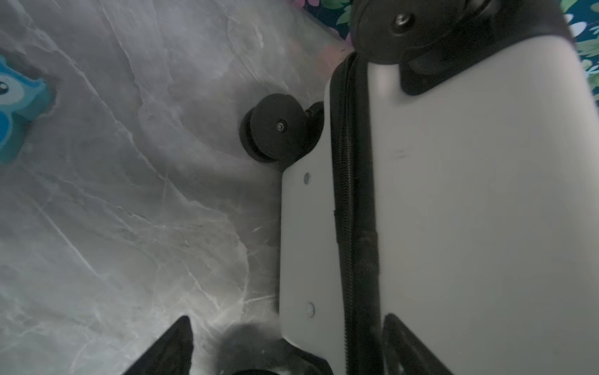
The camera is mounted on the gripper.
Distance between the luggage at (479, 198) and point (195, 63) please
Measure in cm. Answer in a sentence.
The distance of the luggage at (479, 198) from point (195, 63) is about 25.7 cm.
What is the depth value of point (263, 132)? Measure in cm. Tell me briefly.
The camera sees point (263, 132) at a depth of 22.5 cm.
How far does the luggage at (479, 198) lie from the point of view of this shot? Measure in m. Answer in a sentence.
The camera sees the luggage at (479, 198) at a depth of 0.112 m.
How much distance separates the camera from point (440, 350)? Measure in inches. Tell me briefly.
Point (440, 350) is at a depth of 4.4 in.
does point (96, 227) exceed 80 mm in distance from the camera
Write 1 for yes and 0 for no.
1
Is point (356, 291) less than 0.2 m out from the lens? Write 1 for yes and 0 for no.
1
